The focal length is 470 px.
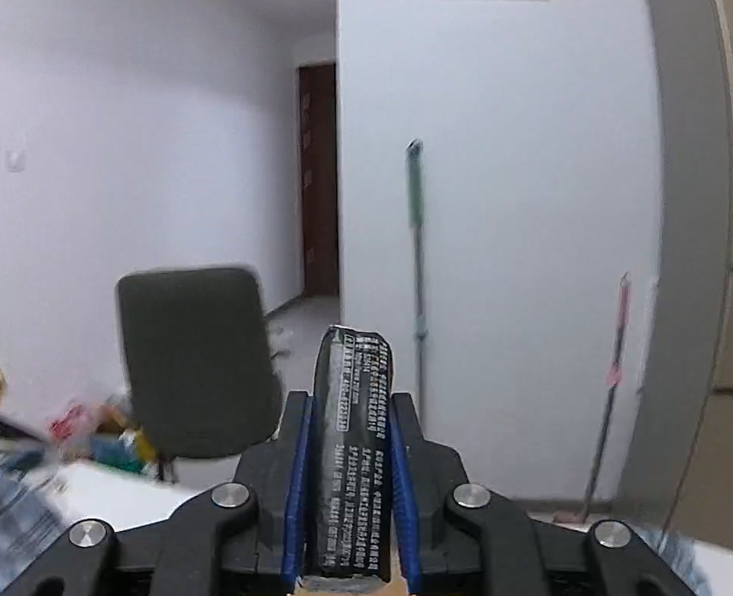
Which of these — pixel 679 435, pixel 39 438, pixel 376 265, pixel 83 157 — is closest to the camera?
pixel 39 438

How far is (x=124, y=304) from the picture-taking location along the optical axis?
96.9cm

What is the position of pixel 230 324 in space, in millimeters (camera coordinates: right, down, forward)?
(-316, 62, 1058)

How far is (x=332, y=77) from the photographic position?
3.826 meters

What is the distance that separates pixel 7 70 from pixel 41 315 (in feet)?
3.353

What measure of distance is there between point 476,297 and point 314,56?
337.2 centimetres

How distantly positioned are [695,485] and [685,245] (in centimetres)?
56.4

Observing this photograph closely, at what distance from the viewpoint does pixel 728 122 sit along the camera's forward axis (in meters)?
0.656

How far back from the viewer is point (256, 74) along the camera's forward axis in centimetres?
322.5

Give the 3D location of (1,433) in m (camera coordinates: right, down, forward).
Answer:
(-0.478, 0.185, 0.463)

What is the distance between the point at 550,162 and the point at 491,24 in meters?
0.431

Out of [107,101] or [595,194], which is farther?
[107,101]

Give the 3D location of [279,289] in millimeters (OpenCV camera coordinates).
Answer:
(-733, -73, 3935)

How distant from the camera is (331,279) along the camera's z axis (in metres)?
4.253

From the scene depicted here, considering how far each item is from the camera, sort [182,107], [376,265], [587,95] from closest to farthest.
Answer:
[587,95] → [376,265] → [182,107]

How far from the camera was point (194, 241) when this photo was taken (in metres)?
2.705

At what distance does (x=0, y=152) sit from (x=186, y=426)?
4.209ft

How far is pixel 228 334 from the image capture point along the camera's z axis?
1.066 m

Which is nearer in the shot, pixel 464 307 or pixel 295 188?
pixel 464 307

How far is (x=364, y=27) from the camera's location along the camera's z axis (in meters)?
1.226

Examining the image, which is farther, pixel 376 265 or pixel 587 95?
pixel 376 265

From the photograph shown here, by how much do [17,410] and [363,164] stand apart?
1647 millimetres

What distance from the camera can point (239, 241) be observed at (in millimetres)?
3249
